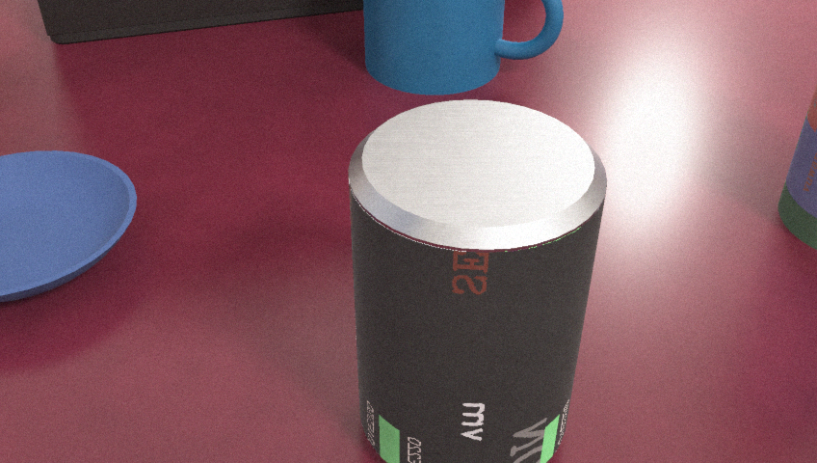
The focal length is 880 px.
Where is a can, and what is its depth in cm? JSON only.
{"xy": [471, 280], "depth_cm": 22.9}
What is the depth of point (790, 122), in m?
0.479
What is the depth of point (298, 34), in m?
0.566
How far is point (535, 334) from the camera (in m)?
0.246
